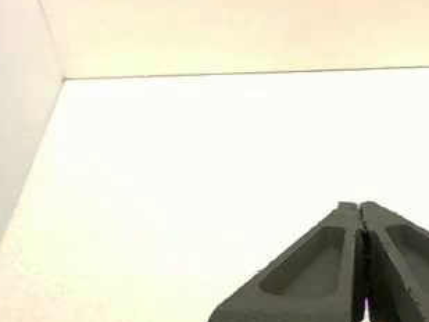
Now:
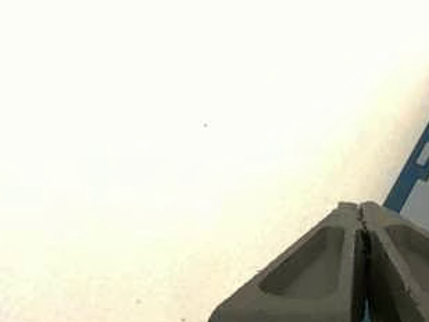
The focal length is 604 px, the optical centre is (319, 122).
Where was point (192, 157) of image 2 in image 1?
hidden
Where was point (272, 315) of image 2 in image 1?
on the gripper
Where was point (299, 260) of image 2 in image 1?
on the gripper
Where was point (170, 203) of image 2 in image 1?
hidden
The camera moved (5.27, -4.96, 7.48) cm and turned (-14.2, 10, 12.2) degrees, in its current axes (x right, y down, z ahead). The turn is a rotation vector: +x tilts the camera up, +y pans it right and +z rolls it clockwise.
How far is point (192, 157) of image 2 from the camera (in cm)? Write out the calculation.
In image 1: hidden, so can't triangulate
Depth by eye ≈ 45.2 cm
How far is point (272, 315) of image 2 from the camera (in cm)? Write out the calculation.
In image 1: it moves with the camera, so can't triangulate
Depth by eye ≈ 8.2 cm
